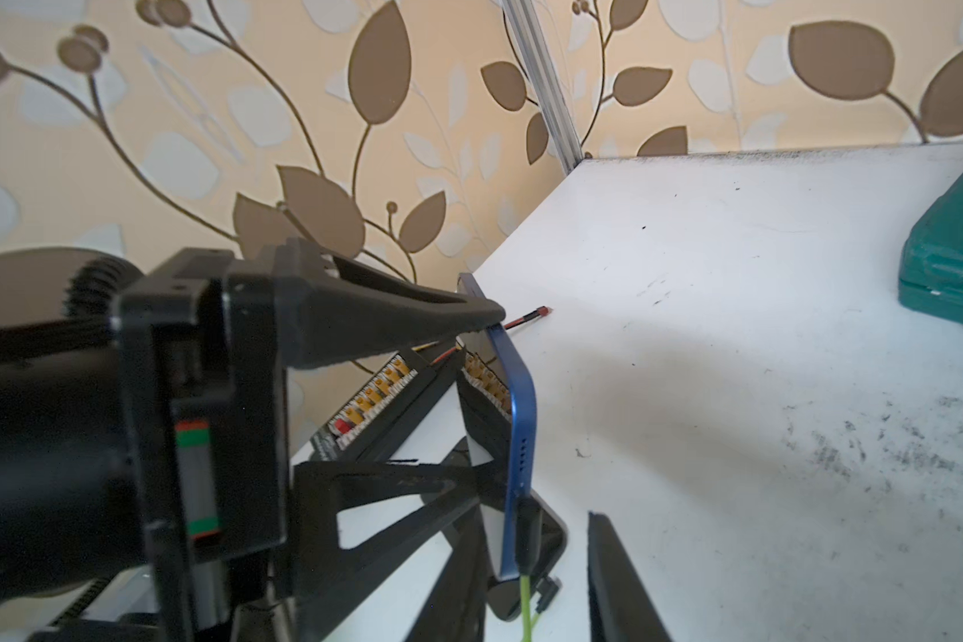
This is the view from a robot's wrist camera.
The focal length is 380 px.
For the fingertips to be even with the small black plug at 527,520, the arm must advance 2.6 cm.
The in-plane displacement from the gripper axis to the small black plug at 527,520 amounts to 0.1 cm to the left and 2.7 cm down.
